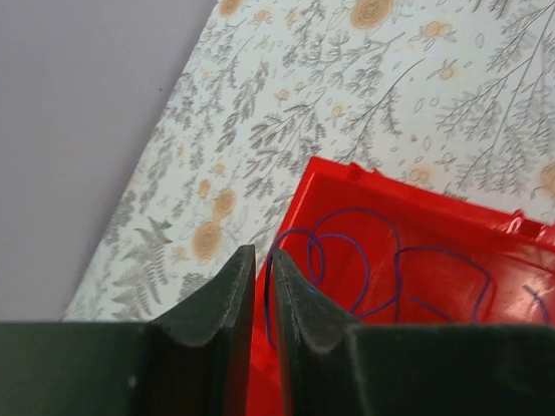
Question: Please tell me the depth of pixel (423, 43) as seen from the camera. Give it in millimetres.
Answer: 304

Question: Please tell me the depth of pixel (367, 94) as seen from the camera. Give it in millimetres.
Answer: 323

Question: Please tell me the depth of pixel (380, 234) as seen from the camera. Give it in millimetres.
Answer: 284

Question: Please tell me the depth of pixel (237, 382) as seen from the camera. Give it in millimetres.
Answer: 91

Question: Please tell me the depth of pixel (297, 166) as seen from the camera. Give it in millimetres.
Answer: 348

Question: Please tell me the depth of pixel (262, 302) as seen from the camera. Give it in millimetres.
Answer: 240

